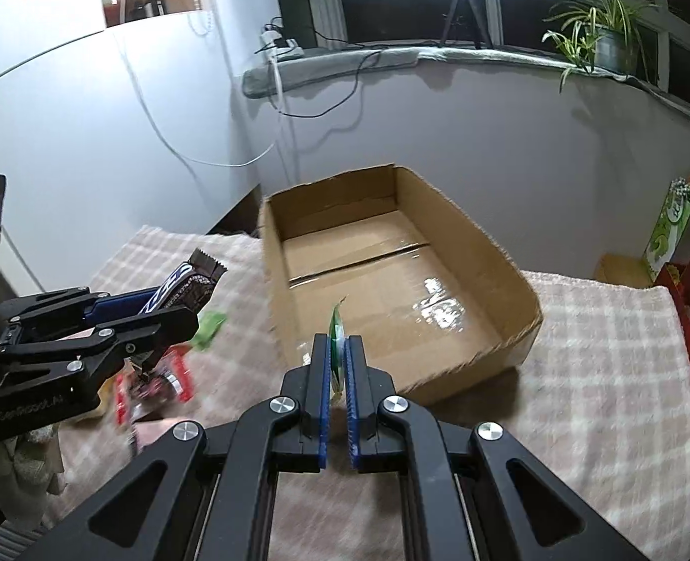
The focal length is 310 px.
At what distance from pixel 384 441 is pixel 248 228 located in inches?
35.18

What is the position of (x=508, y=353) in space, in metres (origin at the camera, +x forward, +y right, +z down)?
(0.166, 0.100, 0.046)

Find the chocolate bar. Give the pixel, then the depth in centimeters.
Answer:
(191, 283), 14.0 centimeters

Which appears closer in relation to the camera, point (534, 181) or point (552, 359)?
point (552, 359)

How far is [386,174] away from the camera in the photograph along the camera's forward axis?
349 millimetres

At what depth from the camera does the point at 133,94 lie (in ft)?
1.268

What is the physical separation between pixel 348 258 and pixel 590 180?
0.600 m

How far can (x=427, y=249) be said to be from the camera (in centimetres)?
31.6

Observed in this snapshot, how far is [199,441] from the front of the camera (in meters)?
0.062

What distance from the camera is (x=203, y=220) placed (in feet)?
2.120

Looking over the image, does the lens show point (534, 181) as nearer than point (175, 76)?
No

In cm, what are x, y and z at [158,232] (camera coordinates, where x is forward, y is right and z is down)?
(43.7, -30.6, -7.6)

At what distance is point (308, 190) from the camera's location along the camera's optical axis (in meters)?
0.339

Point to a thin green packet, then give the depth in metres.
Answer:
[337,333], 0.125 metres

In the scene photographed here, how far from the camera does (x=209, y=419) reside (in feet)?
0.692

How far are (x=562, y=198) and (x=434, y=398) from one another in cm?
62.9

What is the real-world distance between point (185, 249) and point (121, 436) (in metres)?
0.270

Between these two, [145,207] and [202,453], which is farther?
[145,207]

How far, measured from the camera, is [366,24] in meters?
1.002
